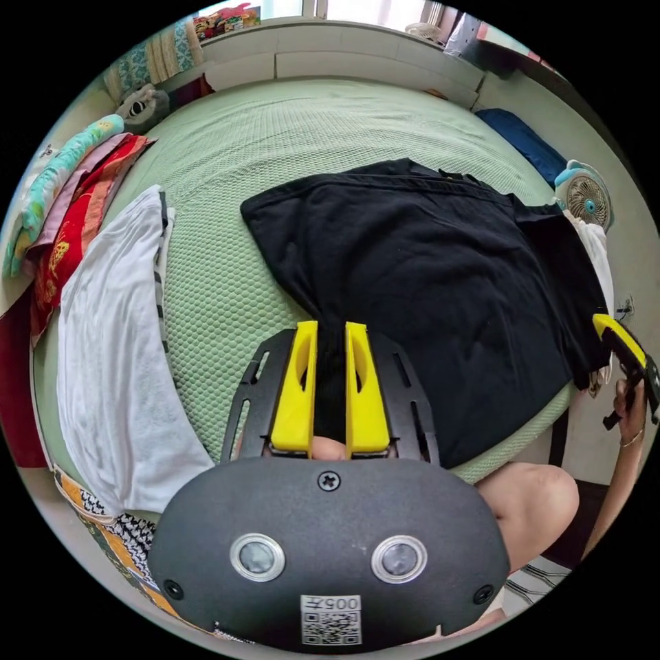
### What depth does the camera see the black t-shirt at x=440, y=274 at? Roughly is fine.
Approx. 20 centimetres

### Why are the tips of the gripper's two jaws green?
The gripper's two jaws are actually yellow, not green.

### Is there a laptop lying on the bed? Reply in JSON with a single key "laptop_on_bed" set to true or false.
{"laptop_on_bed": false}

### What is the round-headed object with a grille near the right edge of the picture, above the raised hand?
It is a small electric fan.

